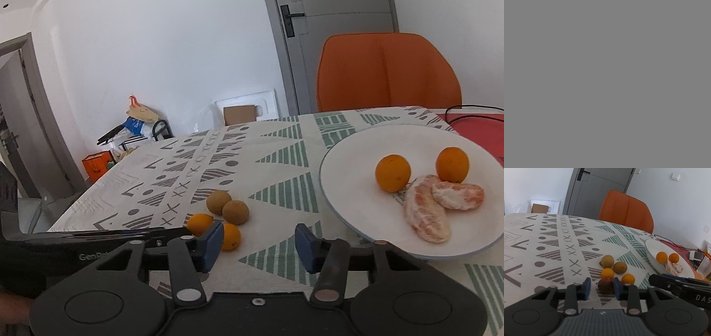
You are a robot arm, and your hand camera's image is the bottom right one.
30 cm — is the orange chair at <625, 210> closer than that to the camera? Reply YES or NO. NO
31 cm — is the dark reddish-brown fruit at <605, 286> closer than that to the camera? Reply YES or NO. YES
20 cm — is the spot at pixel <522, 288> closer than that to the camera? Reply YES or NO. YES
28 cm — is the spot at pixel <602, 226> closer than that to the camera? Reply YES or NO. NO
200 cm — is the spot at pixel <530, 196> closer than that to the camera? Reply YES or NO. YES
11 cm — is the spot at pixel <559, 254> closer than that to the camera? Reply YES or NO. NO
